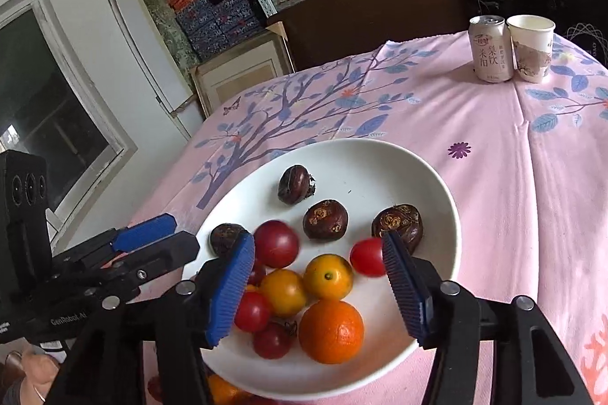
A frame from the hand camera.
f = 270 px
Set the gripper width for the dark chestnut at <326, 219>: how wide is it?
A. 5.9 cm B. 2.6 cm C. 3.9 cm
C. 3.9 cm
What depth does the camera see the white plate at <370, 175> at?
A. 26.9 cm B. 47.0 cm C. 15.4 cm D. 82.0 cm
A. 26.9 cm
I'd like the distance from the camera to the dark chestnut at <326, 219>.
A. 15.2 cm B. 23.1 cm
B. 23.1 cm
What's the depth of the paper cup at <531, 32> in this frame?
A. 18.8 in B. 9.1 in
B. 9.1 in
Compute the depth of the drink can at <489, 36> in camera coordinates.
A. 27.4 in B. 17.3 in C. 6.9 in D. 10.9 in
D. 10.9 in
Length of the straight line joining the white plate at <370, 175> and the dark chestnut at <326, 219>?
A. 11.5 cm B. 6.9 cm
B. 6.9 cm
